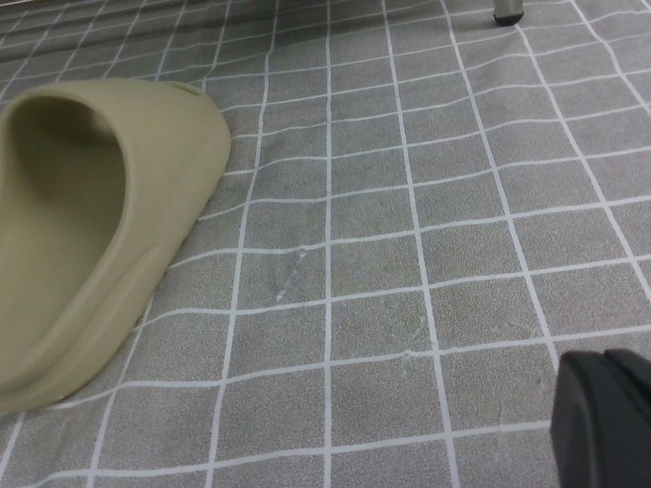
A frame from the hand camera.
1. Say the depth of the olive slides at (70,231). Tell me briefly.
Estimated at 14.8 in.
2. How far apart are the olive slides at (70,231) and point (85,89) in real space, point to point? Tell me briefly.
Somewhere around 3.3 in.
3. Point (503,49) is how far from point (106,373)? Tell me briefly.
approx 14.1 in
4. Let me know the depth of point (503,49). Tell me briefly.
I'd say 18.3 in.
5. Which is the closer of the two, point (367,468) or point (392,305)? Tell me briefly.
Closer: point (367,468)
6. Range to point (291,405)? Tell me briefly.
11.0 in, roughly.
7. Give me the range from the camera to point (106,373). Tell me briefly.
Close to 12.4 in.
